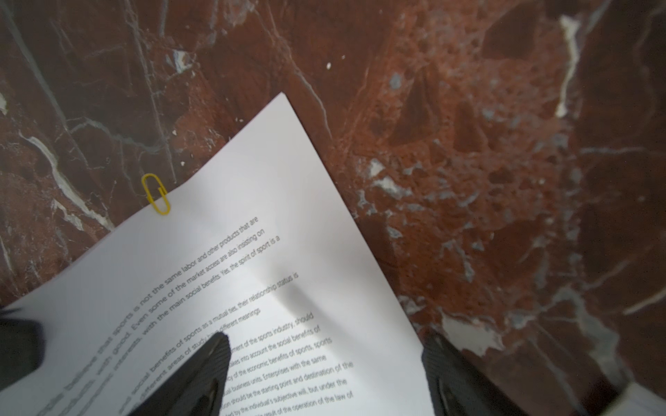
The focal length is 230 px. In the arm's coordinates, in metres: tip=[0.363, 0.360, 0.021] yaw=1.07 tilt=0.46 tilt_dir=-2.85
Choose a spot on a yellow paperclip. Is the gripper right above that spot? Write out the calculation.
Yellow paperclip: at (163, 189)
Spot straight below the gripper: (337, 322)
Offset right in the picture ≈ -0.103 m
Offset up in the picture ≈ 0.055 m
Picture right, in the arm's axes = (cos(yaw), sin(yaw)) = (cos(1.07), sin(1.07)) = (0.480, 0.877)
Picture up, in the arm's axes = (-sin(yaw), cos(yaw)) = (-0.877, 0.480)
Move = offset right × picture right + offset up × picture up = -0.103 × (0.480, 0.877) + 0.055 × (-0.877, 0.480) = (-0.098, -0.064) m
New position = tip + move = (0.363, 0.360) + (-0.098, -0.064) = (0.265, 0.296) m
Distance to move = √((-0.098)² + (-0.064)²) = 0.117 m
Lined up (within 0.02 m)? 0.117 ≥ 0.02, so no
